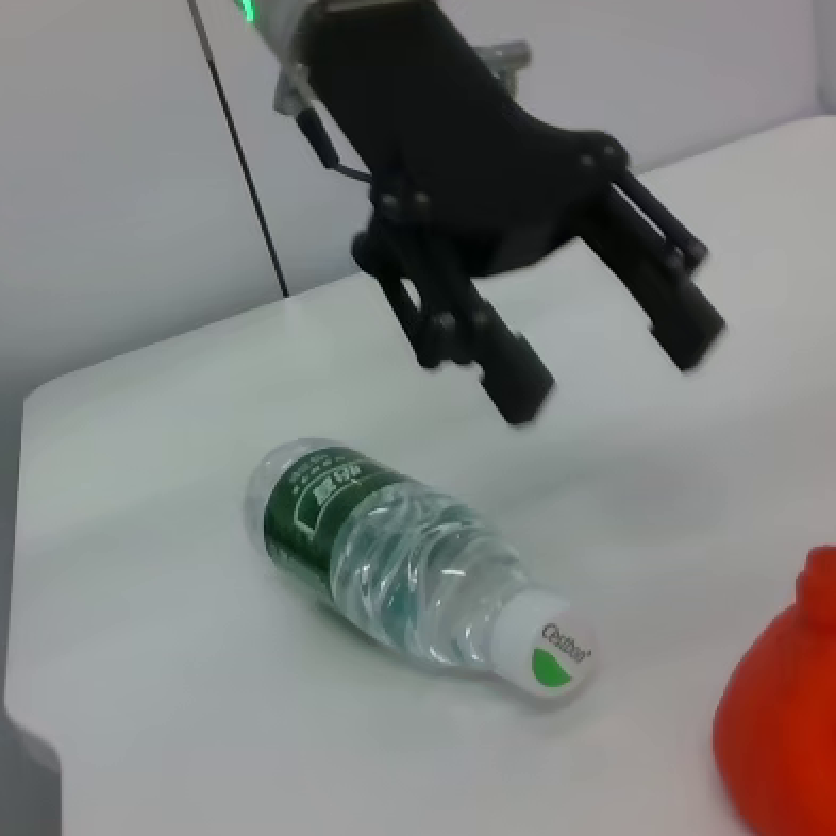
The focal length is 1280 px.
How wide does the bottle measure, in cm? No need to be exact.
Around 6 cm
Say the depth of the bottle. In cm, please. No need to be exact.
Around 44 cm
